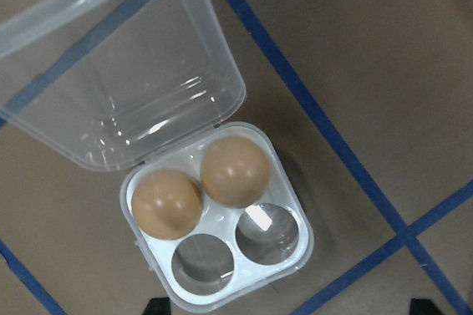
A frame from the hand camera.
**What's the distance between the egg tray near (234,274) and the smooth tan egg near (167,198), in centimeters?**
7.1 centimeters.

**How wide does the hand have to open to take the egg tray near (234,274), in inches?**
4.0 inches.

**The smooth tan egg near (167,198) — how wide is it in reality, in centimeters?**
4.1 centimeters.

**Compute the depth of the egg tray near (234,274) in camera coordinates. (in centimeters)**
24.8 centimeters.

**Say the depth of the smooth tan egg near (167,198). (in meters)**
0.214 meters.

